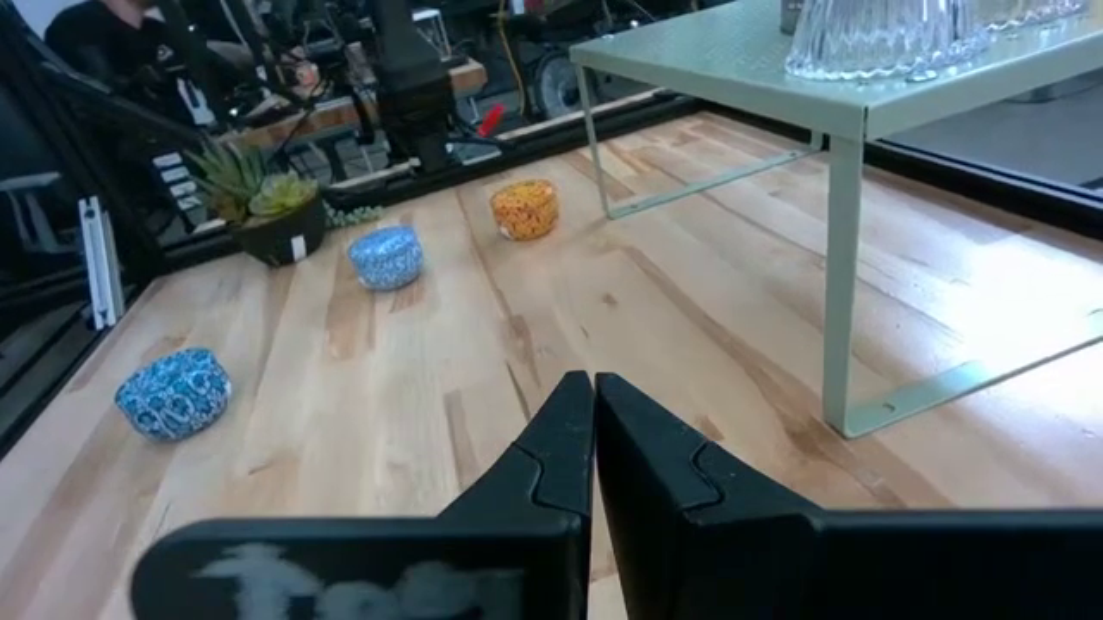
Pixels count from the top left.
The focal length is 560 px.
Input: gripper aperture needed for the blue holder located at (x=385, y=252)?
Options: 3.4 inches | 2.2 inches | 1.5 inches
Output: 2.2 inches
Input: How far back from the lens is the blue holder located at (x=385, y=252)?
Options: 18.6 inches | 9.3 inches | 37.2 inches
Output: 18.6 inches
